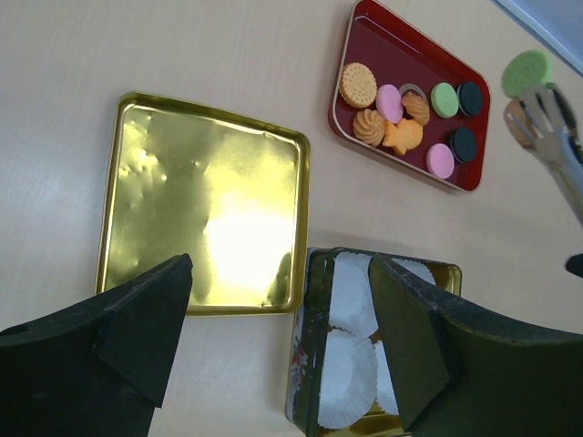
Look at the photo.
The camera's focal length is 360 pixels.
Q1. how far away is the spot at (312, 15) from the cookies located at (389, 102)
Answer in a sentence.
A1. The cookies located at (389, 102) and the spot at (312, 15) sit about 0.12 m from each other.

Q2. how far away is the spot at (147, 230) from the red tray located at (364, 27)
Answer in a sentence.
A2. The red tray located at (364, 27) and the spot at (147, 230) sit about 0.33 m from each other.

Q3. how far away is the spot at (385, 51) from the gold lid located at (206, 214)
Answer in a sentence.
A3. The gold lid located at (206, 214) and the spot at (385, 51) sit about 0.29 m from each other.

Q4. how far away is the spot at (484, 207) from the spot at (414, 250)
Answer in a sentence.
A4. The spot at (414, 250) and the spot at (484, 207) sit about 0.15 m from each other.

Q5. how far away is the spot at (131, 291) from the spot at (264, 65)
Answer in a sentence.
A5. The spot at (264, 65) and the spot at (131, 291) sit about 0.30 m from each other.

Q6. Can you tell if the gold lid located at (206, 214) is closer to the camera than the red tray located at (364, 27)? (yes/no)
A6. Yes.

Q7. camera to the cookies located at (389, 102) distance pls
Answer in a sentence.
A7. Along the camera's viewing axis, the cookies located at (389, 102) is 0.40 m out.

